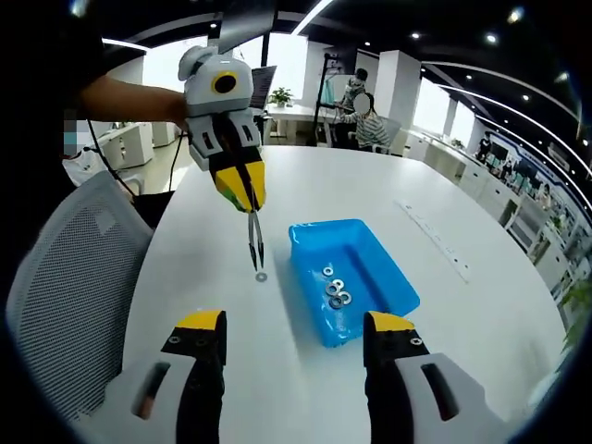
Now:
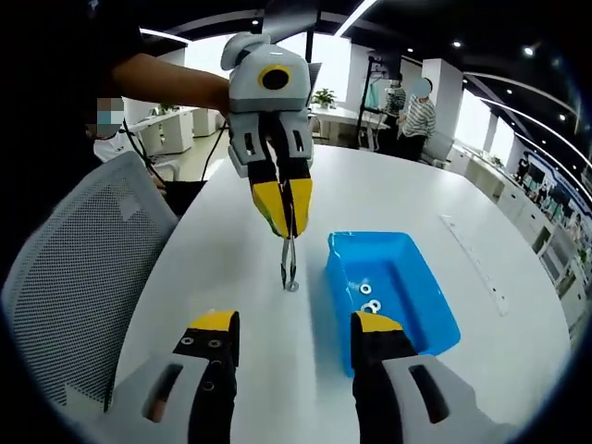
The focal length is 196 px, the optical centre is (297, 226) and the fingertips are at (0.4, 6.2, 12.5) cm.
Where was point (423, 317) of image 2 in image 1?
[383, 289]
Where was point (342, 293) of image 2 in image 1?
[308, 277]
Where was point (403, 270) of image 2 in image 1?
[361, 251]
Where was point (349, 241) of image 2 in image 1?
[308, 232]
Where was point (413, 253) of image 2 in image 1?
[368, 236]
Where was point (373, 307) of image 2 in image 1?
[336, 285]
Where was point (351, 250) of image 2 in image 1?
[312, 239]
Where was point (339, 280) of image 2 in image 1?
[304, 267]
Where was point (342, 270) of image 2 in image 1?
[305, 258]
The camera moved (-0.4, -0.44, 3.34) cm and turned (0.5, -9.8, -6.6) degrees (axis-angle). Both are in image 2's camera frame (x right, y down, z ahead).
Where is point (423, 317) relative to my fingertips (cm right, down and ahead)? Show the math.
Same point in image 1: (383, 289)
Lens distortion: too large to triangulate
Estimated depth ~ 18.4 cm
Right of the camera ~ 15.4 cm
Down from the camera ~ 11.2 cm
Offset = (right, down, depth) - fingertips = (15.4, 11.2, 18.4) - (0.4, 6.2, 12.5) = (15.0, 5.0, 5.9) cm
Would closing now pinch that exact spot? no
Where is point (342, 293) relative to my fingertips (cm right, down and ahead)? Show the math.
Same point in image 1: (308, 277)
Lens distortion: too large to triangulate
Estimated depth ~ 18.9 cm
Right of the camera ~ 4.7 cm
Down from the camera ~ 6.9 cm
Offset = (right, down, depth) - fingertips = (4.7, 6.9, 18.9) - (0.4, 6.2, 12.5) = (4.3, 0.7, 6.4) cm
Would closing now pinch that exact spot? no
